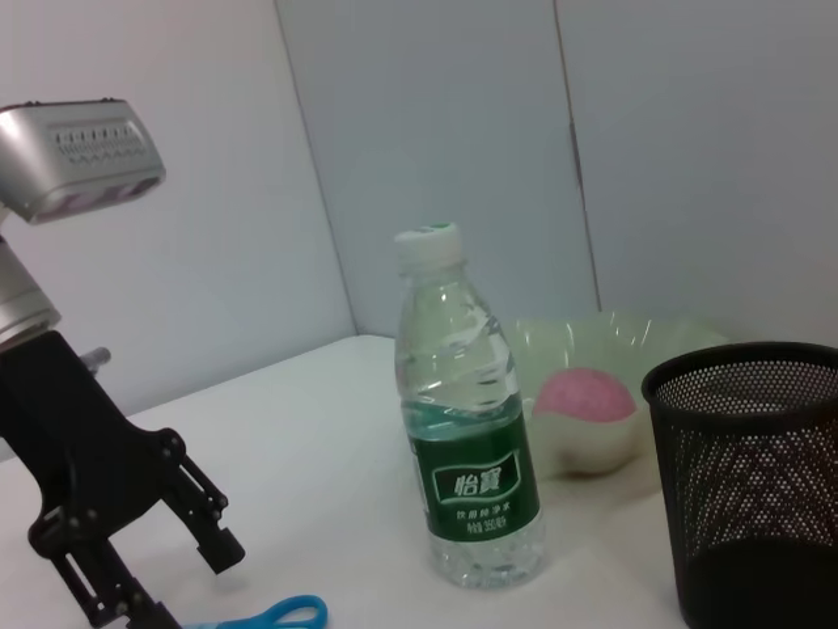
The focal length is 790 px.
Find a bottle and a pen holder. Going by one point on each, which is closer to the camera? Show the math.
Bottle: pixel (455, 370), depth ≈ 36.6 cm
Pen holder: pixel (769, 451), depth ≈ 28.6 cm
Depths: 28.6 < 36.6
Answer: pen holder
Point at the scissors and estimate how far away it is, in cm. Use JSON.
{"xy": [290, 608], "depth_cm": 40.2}
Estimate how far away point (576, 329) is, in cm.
62.7
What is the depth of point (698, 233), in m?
0.55
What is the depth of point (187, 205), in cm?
86.4
